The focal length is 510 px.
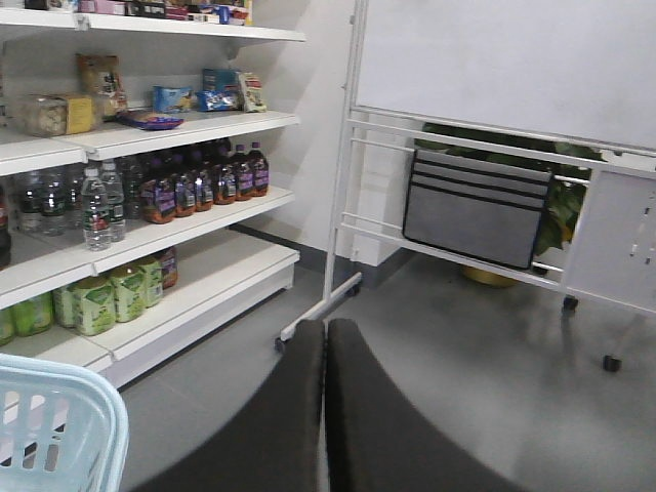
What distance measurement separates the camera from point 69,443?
37.3 cm

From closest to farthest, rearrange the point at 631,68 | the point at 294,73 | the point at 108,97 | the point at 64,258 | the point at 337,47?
1. the point at 631,68
2. the point at 64,258
3. the point at 108,97
4. the point at 337,47
5. the point at 294,73

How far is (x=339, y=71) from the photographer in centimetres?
201.2

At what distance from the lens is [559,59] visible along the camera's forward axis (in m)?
1.309

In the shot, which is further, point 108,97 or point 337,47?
point 337,47

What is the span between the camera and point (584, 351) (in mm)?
1918

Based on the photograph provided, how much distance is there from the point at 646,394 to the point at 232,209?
1.531 meters

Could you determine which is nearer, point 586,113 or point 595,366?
point 586,113

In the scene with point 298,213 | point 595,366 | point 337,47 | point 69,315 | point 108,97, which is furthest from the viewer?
point 298,213

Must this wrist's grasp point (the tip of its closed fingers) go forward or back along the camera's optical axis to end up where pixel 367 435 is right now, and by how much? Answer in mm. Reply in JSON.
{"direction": "back", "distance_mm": 49}

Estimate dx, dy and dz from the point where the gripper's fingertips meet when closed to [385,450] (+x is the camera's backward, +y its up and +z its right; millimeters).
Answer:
(53, 1, 8)

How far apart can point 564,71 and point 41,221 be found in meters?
1.474

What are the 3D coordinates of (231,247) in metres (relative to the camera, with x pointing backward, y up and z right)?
(-2.103, -0.070, -0.390)

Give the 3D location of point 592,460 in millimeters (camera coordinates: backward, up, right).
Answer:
(-1388, -626, 729)

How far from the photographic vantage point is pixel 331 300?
1.962 m

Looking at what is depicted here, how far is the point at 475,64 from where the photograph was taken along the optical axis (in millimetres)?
1417

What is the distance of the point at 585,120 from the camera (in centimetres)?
131.5

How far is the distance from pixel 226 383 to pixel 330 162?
101.6 centimetres

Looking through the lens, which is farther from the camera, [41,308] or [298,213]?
[298,213]

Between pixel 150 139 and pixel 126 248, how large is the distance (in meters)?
0.311

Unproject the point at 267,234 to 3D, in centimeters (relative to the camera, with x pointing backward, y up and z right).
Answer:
(-245.1, -1.7, -28.2)

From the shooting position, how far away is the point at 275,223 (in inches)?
94.83

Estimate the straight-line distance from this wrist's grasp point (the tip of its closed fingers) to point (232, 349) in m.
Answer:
1.686

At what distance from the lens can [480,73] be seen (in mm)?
1417

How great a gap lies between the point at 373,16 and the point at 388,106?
26.5 centimetres

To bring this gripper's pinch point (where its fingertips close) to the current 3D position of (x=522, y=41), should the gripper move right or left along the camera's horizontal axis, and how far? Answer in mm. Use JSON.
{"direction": "right", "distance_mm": 518}

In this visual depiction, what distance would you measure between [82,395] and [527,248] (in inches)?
53.06
